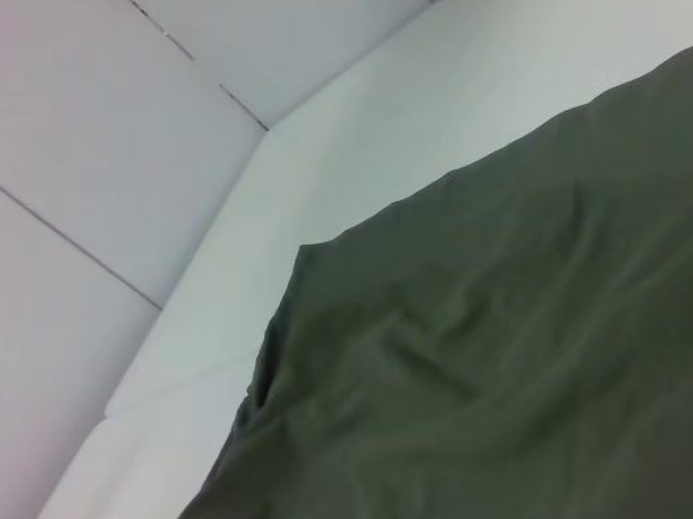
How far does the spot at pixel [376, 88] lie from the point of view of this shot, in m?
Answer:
1.079 m
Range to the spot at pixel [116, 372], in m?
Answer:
1.126 m
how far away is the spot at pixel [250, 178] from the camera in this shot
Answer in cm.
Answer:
127.9 cm
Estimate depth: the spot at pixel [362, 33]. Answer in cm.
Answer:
122.2 cm
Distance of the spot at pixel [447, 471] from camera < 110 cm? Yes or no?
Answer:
Yes
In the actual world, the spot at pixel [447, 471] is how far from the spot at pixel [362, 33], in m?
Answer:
0.913 m
